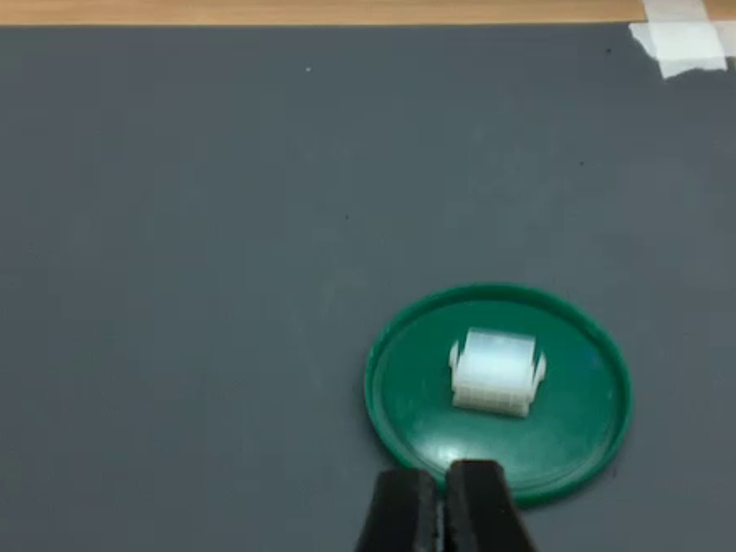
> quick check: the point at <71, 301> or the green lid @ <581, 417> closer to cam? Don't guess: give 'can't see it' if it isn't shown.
the green lid @ <581, 417>
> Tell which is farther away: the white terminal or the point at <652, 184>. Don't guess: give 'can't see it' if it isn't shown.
the point at <652, 184>
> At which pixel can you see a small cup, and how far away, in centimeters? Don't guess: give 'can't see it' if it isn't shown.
can't see it
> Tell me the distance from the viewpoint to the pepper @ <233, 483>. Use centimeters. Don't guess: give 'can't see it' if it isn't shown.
can't see it
